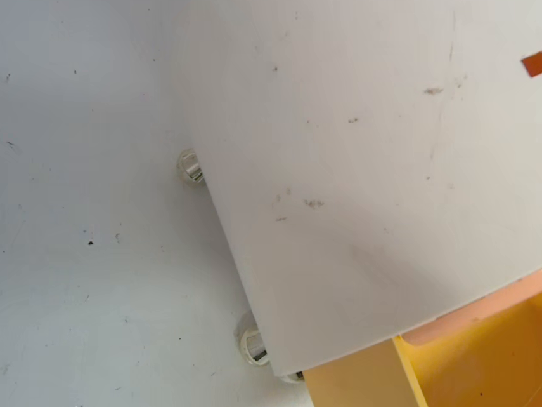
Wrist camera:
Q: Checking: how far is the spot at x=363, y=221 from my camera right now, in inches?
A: 5.8
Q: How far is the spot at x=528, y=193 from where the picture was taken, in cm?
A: 12.4
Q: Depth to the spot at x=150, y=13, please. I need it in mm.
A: 358
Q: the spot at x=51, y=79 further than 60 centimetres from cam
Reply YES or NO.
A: NO
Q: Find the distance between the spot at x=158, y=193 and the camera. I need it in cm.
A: 31.1
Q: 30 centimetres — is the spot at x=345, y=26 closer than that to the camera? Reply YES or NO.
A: YES
